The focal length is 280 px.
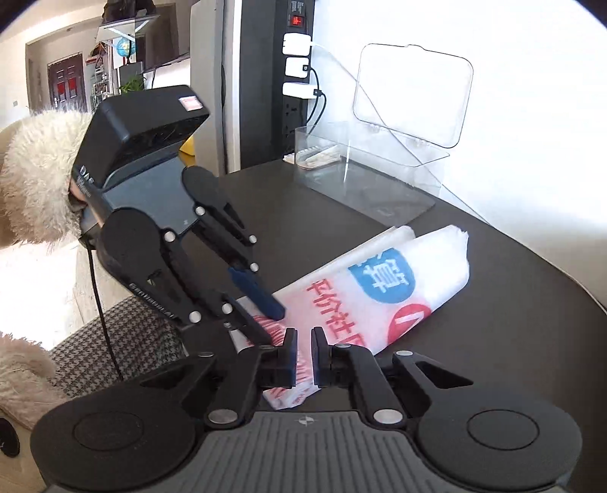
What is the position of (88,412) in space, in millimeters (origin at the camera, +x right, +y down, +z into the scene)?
(-55, 37, 48)

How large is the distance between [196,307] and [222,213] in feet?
0.247

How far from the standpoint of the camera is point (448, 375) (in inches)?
2.96

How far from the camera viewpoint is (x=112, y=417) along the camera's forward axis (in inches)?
1.92

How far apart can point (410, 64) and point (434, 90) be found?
0.210 feet

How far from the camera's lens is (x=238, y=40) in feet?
1.336

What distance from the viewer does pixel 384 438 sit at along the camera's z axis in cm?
5.0

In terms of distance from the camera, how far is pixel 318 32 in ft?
1.500

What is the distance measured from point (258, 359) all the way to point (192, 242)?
0.320 meters

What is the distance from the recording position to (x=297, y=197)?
468 mm

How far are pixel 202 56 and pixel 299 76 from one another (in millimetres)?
217

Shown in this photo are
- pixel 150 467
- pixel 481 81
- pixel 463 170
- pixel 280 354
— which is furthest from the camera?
pixel 463 170

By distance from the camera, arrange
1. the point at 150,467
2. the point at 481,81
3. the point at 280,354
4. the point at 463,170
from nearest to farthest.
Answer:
1. the point at 150,467
2. the point at 280,354
3. the point at 481,81
4. the point at 463,170

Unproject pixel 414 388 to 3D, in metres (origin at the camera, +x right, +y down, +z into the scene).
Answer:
(0.032, 0.036, 0.072)

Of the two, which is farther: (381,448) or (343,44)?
(343,44)

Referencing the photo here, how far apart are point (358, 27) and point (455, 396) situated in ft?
1.962

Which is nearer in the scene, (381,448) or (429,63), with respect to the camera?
(381,448)

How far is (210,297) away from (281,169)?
44.5 cm

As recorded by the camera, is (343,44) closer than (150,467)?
No

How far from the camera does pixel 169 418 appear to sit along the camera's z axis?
0.173 ft

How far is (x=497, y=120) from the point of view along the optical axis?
31.9cm

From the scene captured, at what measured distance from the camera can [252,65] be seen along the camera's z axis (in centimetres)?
45.8

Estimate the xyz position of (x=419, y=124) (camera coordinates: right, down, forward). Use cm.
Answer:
(20.2, -25.0, 42.8)
